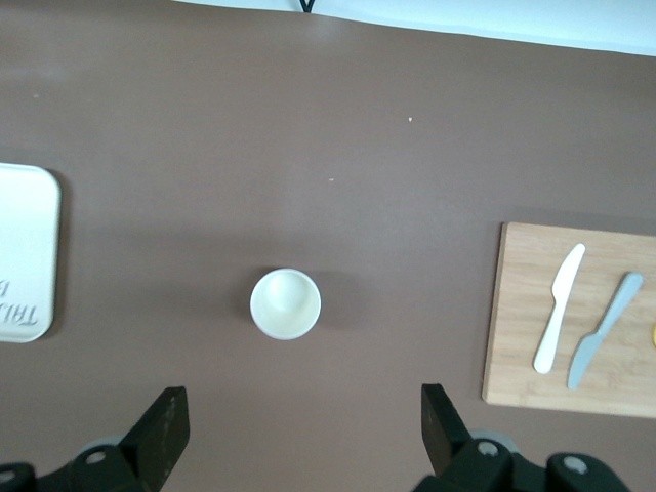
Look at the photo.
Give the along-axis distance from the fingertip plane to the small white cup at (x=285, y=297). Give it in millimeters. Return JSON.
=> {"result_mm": 269}
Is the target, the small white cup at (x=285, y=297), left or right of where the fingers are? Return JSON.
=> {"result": "left"}
